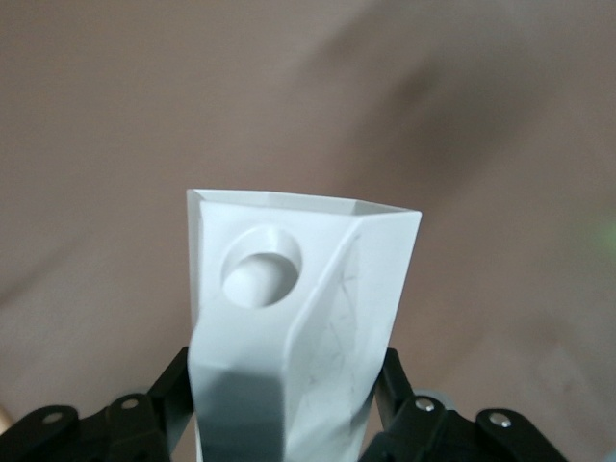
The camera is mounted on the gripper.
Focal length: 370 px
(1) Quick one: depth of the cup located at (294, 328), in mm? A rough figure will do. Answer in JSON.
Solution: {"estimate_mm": 113}
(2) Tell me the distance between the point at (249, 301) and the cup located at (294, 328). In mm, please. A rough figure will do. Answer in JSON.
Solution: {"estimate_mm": 21}
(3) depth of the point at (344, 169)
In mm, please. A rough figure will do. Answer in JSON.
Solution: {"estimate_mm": 506}
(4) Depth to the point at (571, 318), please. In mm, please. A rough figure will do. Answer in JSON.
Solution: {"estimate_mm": 601}
